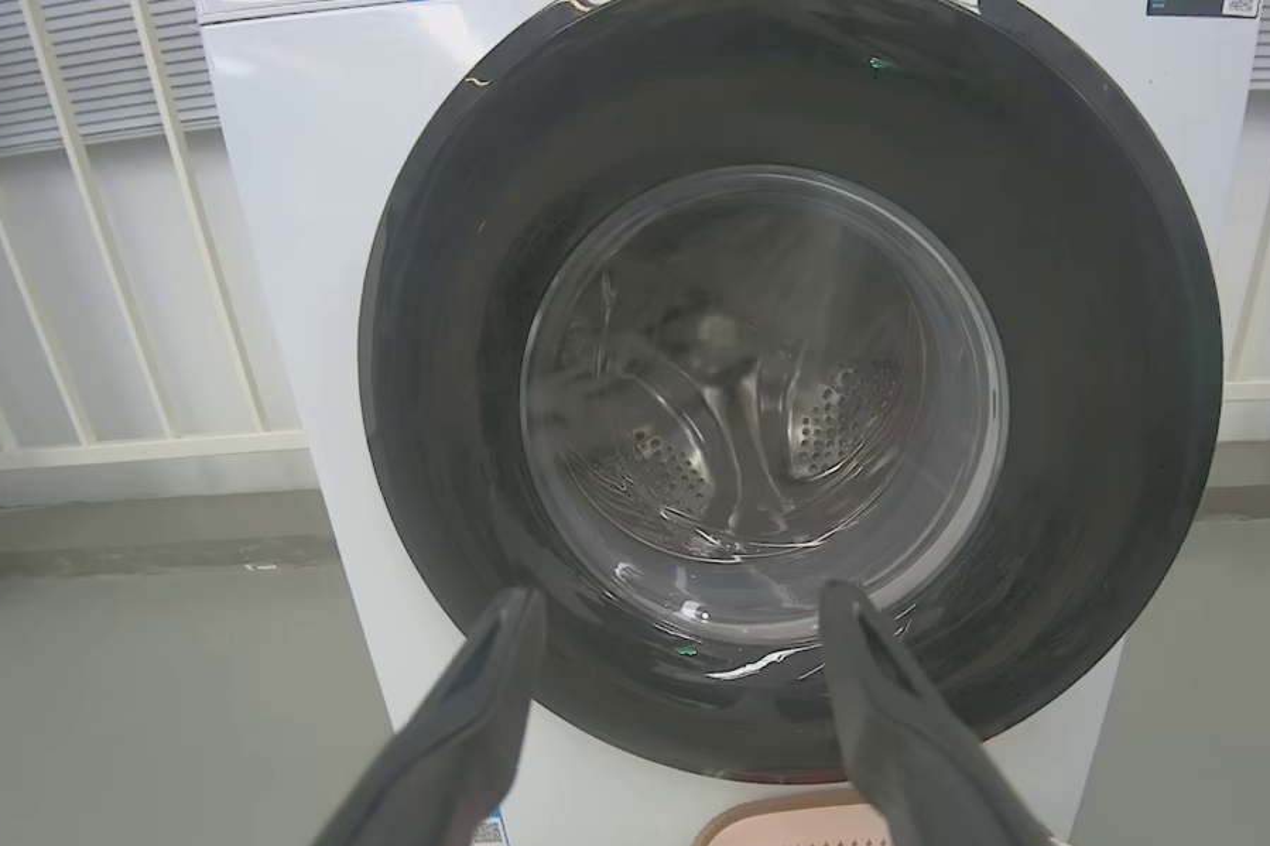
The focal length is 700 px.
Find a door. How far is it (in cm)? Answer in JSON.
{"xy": [1116, 355], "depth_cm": 39.2}
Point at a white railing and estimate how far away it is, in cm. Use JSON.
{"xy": [55, 451], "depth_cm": 133.2}
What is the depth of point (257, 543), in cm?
127.7
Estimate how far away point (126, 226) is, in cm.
117.6
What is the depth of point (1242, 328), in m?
1.345
